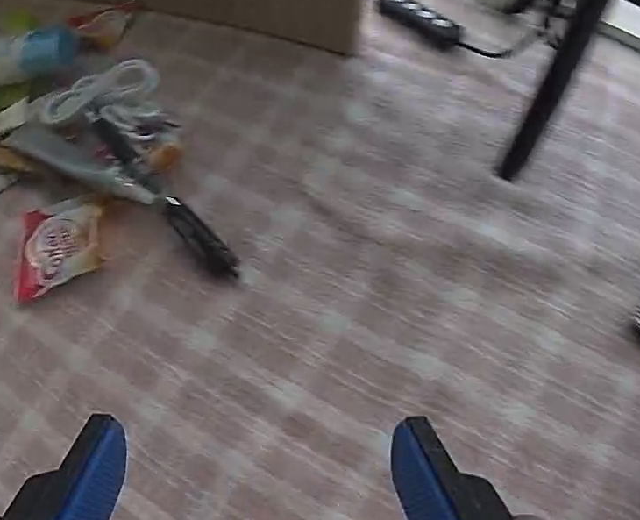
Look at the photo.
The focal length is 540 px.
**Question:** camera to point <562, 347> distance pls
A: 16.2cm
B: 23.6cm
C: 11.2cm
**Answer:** B

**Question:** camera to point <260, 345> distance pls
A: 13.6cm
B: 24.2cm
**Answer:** B

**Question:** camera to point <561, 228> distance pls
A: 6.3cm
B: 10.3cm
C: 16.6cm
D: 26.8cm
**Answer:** D

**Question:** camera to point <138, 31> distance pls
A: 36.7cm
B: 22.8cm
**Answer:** A

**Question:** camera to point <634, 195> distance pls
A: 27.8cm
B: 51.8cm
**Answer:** A

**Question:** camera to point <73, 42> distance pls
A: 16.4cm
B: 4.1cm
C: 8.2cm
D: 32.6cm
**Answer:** D

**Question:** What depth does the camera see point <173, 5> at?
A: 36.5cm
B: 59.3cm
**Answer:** A

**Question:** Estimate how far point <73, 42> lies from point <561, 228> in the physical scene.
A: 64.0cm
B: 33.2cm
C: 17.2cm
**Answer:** B

